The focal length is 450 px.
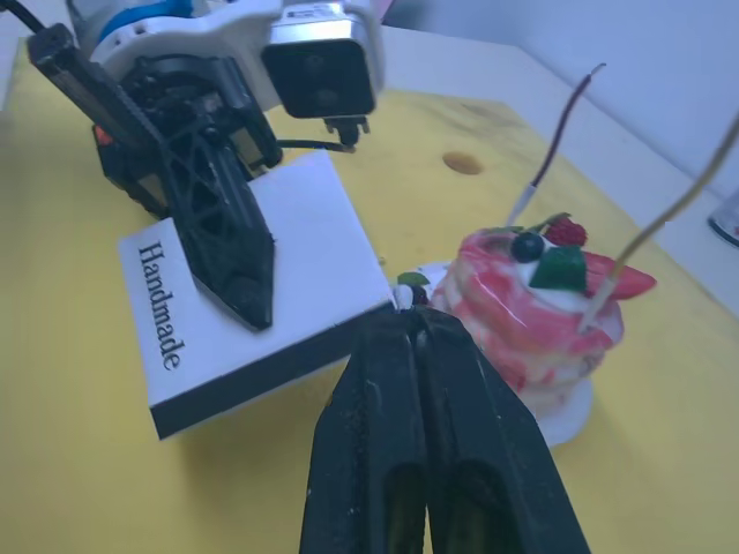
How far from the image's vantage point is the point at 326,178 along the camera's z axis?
6.37 inches

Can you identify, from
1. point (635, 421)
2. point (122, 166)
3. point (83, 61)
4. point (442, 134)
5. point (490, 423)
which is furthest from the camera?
point (442, 134)

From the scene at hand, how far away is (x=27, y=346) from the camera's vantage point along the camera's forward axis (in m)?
0.19

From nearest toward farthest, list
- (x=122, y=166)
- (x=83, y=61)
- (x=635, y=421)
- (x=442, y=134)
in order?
(x=83, y=61), (x=122, y=166), (x=635, y=421), (x=442, y=134)

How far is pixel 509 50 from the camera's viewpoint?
2.667ft

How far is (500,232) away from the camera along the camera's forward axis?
219 mm

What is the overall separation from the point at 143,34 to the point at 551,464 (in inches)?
7.42

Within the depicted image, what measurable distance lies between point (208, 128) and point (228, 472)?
5.17 inches

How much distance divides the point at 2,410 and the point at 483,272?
0.20 m

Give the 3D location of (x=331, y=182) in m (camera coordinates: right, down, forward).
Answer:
(-0.014, -0.034, 0.161)

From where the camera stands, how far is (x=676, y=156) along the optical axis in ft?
2.05

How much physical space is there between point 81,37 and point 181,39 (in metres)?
0.06

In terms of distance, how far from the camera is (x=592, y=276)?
7.68 inches

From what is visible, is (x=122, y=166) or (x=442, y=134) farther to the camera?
(x=442, y=134)

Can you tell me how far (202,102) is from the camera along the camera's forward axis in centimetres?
16.6

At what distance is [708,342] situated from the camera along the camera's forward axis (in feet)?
1.08

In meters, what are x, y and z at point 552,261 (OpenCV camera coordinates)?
(0.078, -0.007, 0.192)

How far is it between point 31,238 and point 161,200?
101mm

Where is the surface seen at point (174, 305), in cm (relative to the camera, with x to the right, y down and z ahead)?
(-6.6, 1.0, 15.1)

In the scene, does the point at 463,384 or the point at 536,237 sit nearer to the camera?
the point at 463,384

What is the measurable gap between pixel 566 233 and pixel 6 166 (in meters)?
0.31

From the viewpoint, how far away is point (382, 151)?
1.271 feet
